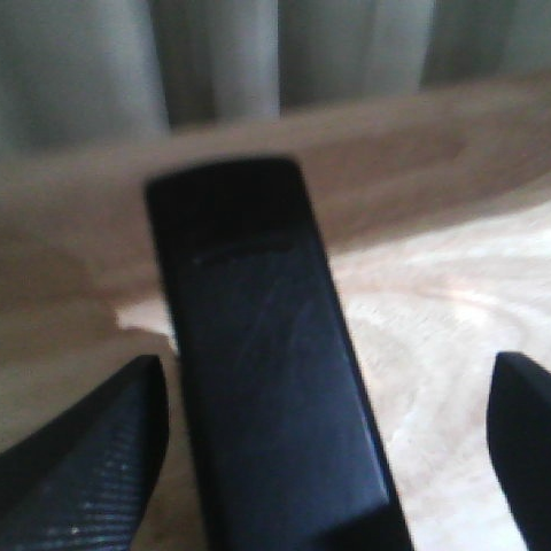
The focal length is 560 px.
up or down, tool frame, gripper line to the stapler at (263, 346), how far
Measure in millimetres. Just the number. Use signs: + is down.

-5

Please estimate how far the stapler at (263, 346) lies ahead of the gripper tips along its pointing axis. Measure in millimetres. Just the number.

9

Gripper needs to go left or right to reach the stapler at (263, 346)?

left

